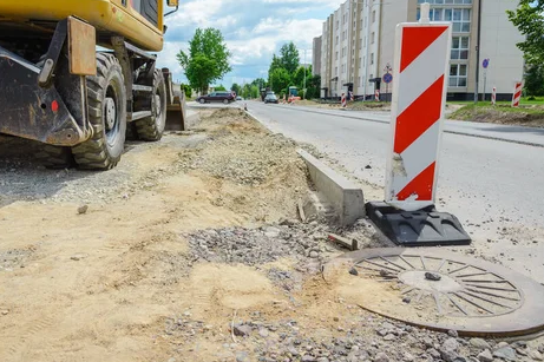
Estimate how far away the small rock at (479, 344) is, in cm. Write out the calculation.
Edges: (468, 342), (489, 344)
Real size ~ 9.9 cm
Size in the image = sqrt((489 - 468)**2 + (344 - 342)**2) = 21 px
Focal length ~ 490 px
Depth = focal length * real size / size in the image = 490 * 9.9 / 21 = 231.0 cm
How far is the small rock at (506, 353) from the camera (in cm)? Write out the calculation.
Edges: (493, 351), (515, 358)
Real size ~ 10.7 cm
Size in the image = sqrt((515 - 493)**2 + (358 - 351)**2) = 23 px
Depth = focal length * real size / size in the image = 490 * 10.7 / 23 = 228.0 cm
